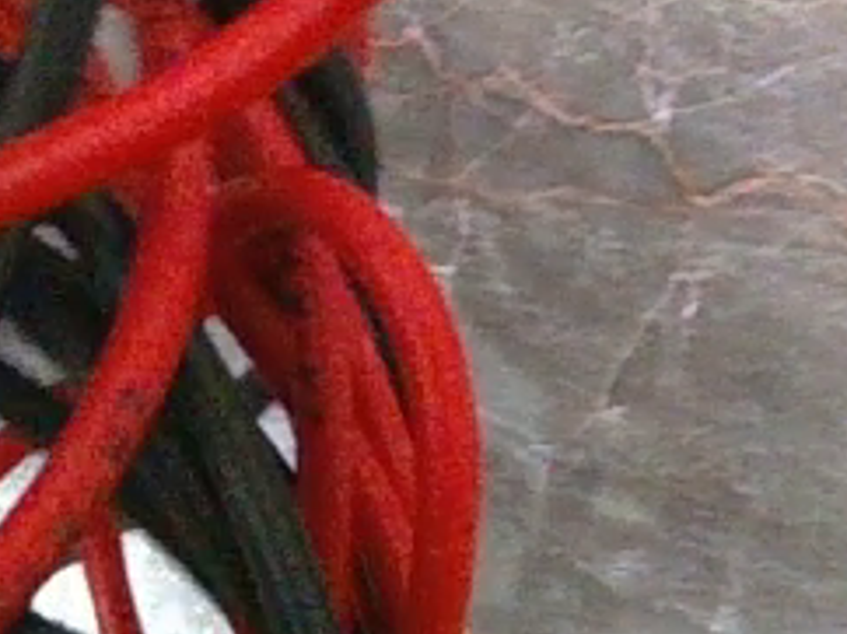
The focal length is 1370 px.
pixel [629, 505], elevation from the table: 0.0 in.
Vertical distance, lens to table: 5.5 in.
